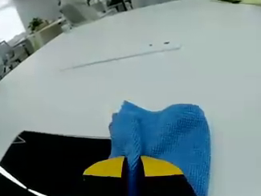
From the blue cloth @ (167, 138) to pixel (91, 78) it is 0.219 m.
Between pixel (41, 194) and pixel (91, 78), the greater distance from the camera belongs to pixel (91, 78).
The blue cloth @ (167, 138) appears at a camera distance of 0.118 m.
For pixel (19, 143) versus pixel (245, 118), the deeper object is pixel (19, 143).
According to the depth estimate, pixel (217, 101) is 0.167 m from the camera.
